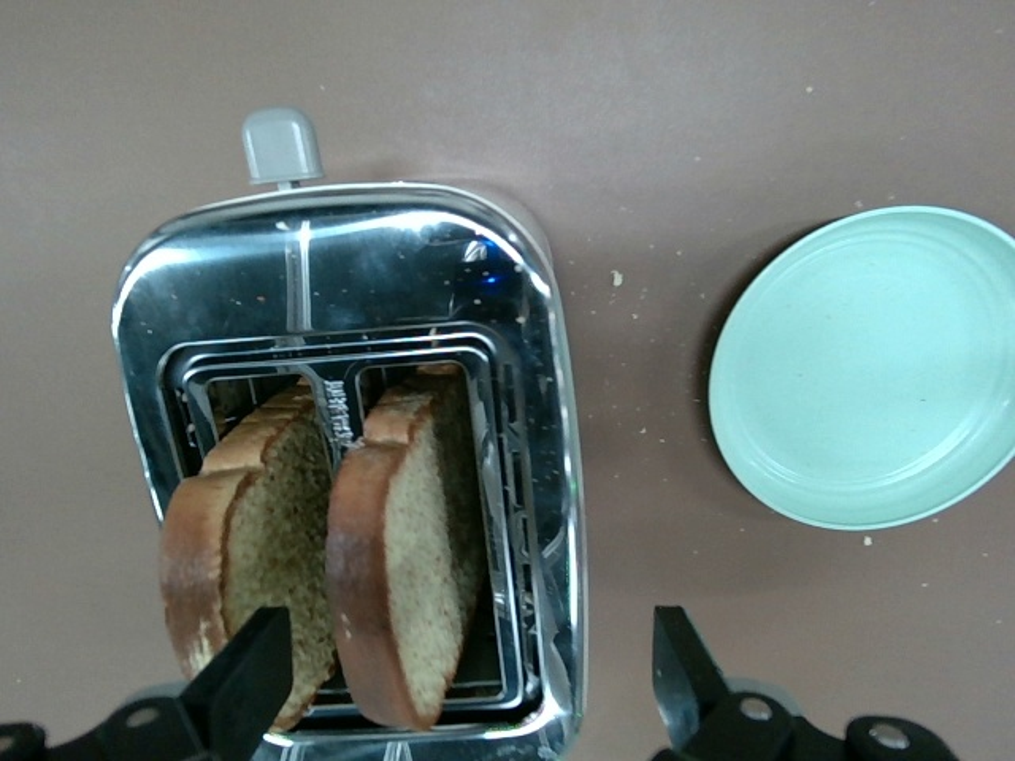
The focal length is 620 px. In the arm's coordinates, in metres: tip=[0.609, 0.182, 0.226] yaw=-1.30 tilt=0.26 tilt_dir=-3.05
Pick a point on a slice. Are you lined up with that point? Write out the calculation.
Slice: pixel (406, 543)
Where the gripper would land: (489, 513)
Offset right in the image: about -0.023 m
Offset up in the image: about 0.005 m (as if seen from straight overhead; perspective puts the point's pixel below the landing spot)
Image right, in the arm's axes = (cos(yaw), sin(yaw)) = (cos(-1.30), sin(-1.30)) = (0.267, -0.964)
Image up, in the arm's axes = (-sin(yaw), cos(yaw)) = (0.964, 0.267)
Move = offset right * image right + offset up * image up = -0.023 * (0.267, -0.964) + 0.005 * (0.964, 0.267) = (-0.001, 0.024) m
New position = tip + move = (0.609, 0.182) + (-0.001, 0.024) = (0.608, 0.206) m
Distance to move = sqrt((-0.001)^2 + 0.024^2) = 0.024 m
Lined up (within 0.02 m)? 0.024 >= 0.02, so no
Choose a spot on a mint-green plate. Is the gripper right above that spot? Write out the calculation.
Mint-green plate: pixel (861, 384)
Where the gripper would land: (489, 513)
Offset right in the image: about 0.217 m
Offset up in the image: about -0.016 m (as if seen from straight overhead; perspective puts the point's pixel above the landing spot)
Image right, in the arm's axes = (cos(yaw), sin(yaw)) = (cos(-1.30), sin(-1.30)) = (0.267, -0.964)
Image up, in the arm's axes = (-sin(yaw), cos(yaw)) = (0.964, 0.267)
Move = offset right * image right + offset up * image up = 0.217 * (0.267, -0.964) + (-0.016) * (0.964, 0.267) = (0.043, -0.213) m
New position = tip + move = (0.609, 0.182) + (0.043, -0.213) = (0.652, -0.031) m
Distance to move = sqrt(0.043^2 + (-0.213)^2) = 0.217 m
Lined up (within 0.02 m)? 0.217 >= 0.02, so no
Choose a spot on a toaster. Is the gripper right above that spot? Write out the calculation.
Toaster: pixel (337, 289)
Where the gripper would land: (489, 513)
Offset right in the image: about -0.044 m
Offset up in the image: about 0.080 m
Image right, in the arm's axes = (cos(yaw), sin(yaw)) = (cos(-1.30), sin(-1.30)) = (0.267, -0.964)
Image up, in the arm's axes = (-sin(yaw), cos(yaw)) = (0.964, 0.267)
Move = offset right * image right + offset up * image up = -0.044 * (0.267, -0.964) + 0.080 * (0.964, 0.267) = (0.065, 0.064) m
New position = tip + move = (0.609, 0.182) + (0.065, 0.064) = (0.674, 0.246) m
Distance to move = sqrt(0.065^2 + 0.064^2) = 0.091 m
Lined up (within 0.02 m)? 0.091 >= 0.02, so no
